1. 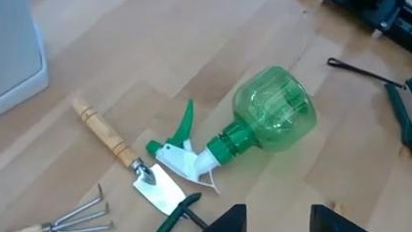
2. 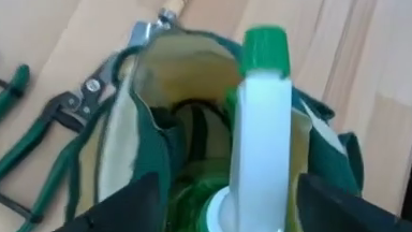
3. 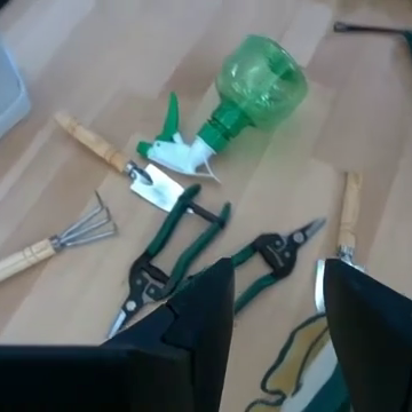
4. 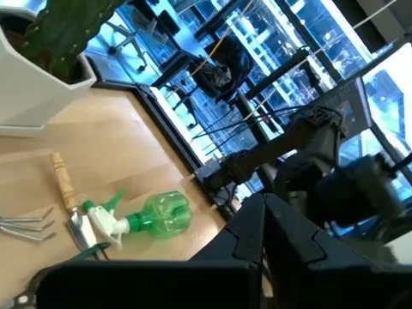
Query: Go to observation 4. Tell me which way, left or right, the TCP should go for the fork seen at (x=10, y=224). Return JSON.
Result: {"value": "left"}
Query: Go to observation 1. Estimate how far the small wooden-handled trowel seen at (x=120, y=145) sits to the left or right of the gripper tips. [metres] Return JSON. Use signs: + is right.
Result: {"right_m": -0.146}
